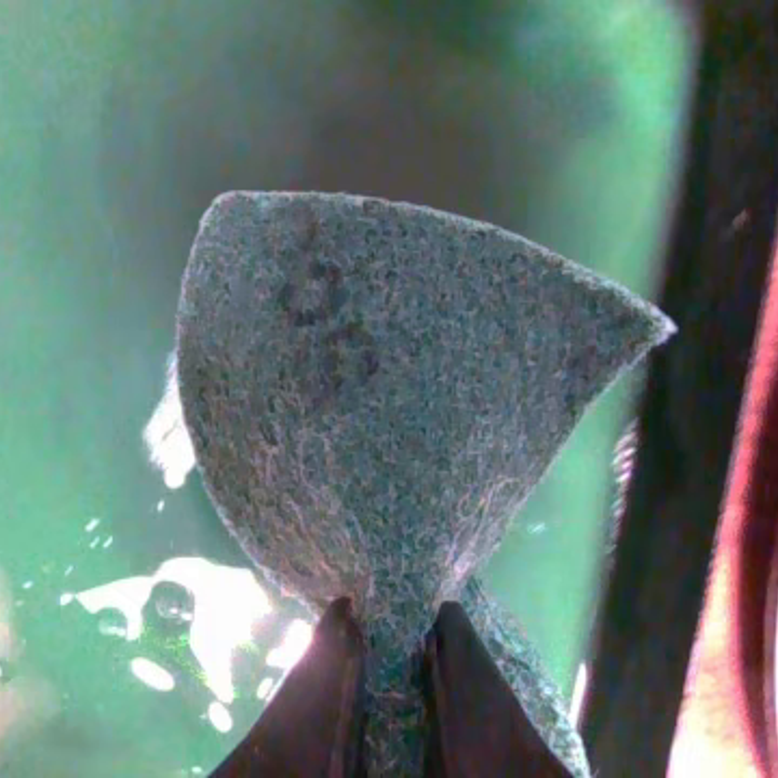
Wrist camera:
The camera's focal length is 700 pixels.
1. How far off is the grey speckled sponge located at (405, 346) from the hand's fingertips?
roughly 4.0 cm
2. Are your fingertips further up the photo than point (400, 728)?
yes
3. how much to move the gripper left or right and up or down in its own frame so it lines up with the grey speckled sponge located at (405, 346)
right: 0.2 cm, then up: 3.8 cm
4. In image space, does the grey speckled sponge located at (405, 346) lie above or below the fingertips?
above
